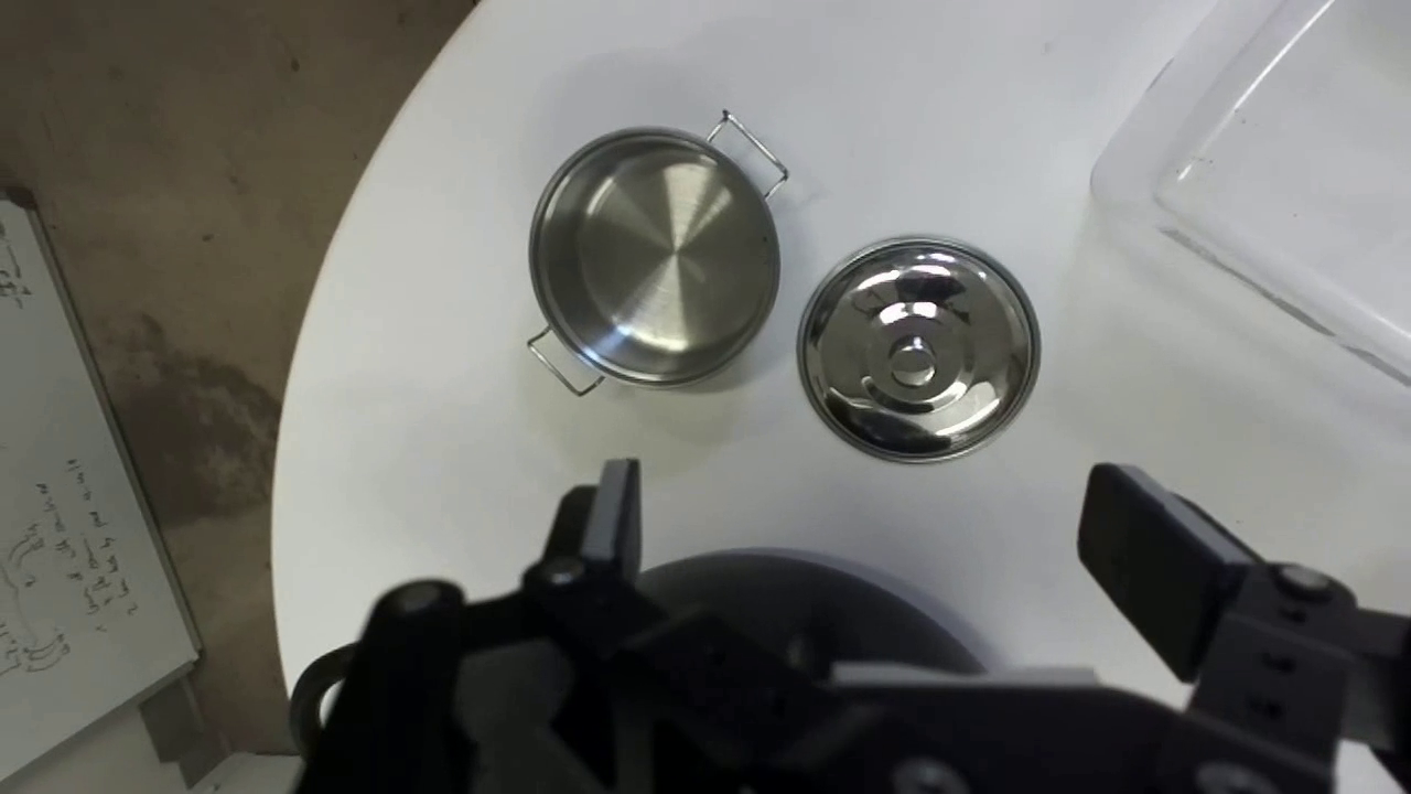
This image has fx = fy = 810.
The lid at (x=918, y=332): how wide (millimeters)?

95 mm.

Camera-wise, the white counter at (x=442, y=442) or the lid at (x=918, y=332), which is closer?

The lid.

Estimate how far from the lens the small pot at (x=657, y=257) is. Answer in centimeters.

34.6 cm.

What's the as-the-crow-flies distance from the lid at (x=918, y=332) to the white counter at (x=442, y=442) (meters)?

0.239 m.

